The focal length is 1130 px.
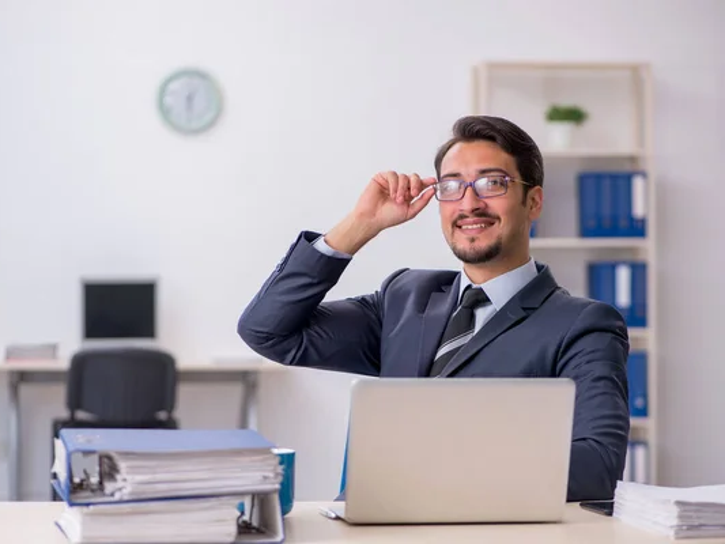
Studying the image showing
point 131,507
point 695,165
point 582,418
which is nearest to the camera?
point 131,507

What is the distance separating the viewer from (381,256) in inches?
220

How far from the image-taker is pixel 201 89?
5.51 metres

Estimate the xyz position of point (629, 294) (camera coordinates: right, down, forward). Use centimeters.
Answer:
(125, 11, 531)

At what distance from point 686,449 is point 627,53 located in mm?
2005

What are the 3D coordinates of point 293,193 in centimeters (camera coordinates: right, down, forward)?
(-34, -39, 557)

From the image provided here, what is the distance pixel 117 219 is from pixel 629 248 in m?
2.52

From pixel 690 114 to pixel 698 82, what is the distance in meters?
0.17

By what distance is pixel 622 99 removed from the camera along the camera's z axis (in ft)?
18.6

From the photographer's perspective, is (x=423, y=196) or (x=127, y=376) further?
(x=127, y=376)

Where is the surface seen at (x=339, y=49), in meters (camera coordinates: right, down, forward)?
(-0.11, -1.10, 5.58)

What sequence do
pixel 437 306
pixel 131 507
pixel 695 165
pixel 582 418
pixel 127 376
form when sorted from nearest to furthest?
pixel 131 507 < pixel 582 418 < pixel 437 306 < pixel 127 376 < pixel 695 165

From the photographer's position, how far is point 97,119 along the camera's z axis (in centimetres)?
549

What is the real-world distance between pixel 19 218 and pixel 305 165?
1.41m

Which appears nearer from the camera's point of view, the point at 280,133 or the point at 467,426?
the point at 467,426

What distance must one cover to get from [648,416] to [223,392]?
204cm

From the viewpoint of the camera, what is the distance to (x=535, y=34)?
5.64m

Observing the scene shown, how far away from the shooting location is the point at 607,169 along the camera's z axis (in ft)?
18.4

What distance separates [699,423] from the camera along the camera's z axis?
5676 millimetres

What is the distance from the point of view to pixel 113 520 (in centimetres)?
148

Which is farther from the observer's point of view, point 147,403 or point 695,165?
point 695,165

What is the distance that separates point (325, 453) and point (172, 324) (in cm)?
99

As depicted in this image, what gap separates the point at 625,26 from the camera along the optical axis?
567 cm
